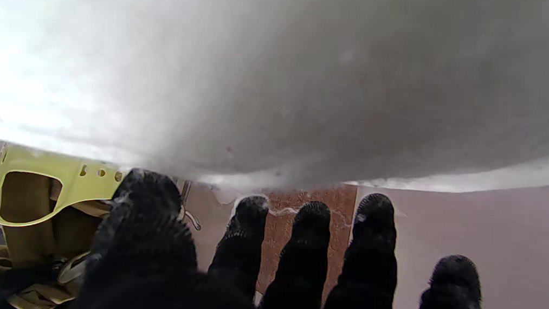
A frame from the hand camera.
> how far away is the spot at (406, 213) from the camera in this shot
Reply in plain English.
The spot at (406, 213) lies at roughly 41.4 centimeters from the camera.
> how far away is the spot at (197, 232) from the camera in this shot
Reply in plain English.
The spot at (197, 232) lies at roughly 53.7 centimeters from the camera.
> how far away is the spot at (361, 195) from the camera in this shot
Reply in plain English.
The spot at (361, 195) lies at roughly 44.3 centimeters from the camera.
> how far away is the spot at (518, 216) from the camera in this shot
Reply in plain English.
The spot at (518, 216) lies at roughly 37.1 centimeters from the camera.
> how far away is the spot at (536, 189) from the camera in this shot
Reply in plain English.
The spot at (536, 189) lies at roughly 37.2 centimeters from the camera.
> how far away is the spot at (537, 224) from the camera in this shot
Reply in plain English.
The spot at (537, 224) lies at roughly 36.2 centimeters from the camera.
